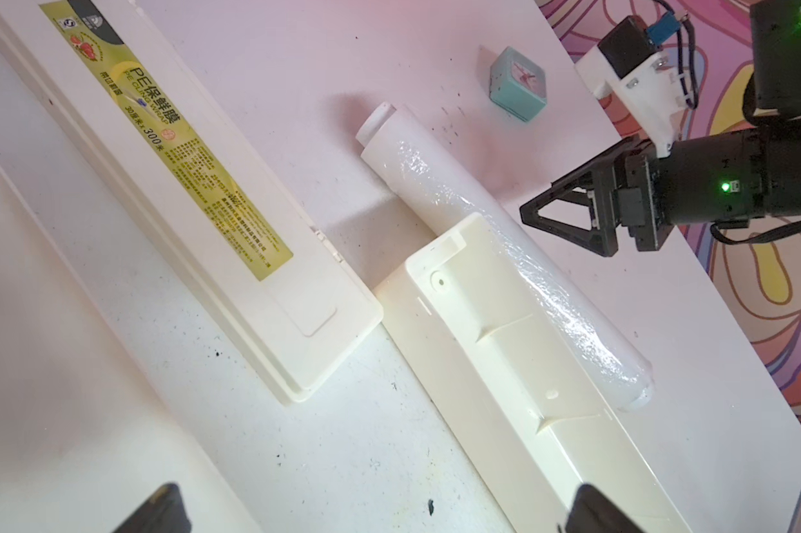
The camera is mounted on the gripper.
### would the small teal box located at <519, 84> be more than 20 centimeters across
No.

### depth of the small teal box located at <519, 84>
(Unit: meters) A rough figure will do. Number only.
0.48

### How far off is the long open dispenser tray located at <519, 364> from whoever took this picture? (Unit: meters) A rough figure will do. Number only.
0.36

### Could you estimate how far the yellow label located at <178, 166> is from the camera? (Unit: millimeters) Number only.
284

